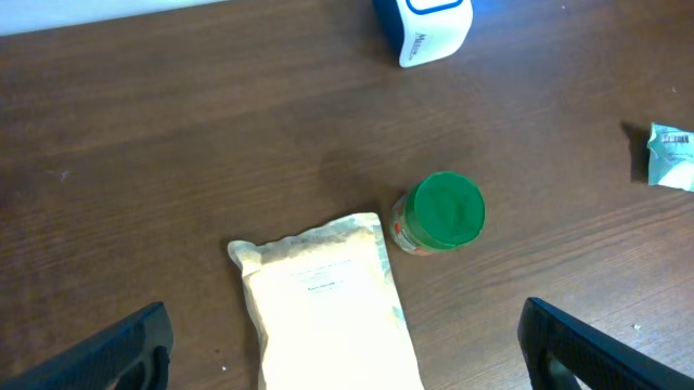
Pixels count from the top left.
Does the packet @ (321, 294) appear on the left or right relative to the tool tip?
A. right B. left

B

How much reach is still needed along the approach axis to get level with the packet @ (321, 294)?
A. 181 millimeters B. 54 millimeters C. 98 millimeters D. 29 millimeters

A

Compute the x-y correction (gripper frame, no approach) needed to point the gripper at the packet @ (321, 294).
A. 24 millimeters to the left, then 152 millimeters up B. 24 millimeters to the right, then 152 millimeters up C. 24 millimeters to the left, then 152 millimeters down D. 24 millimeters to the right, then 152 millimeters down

C

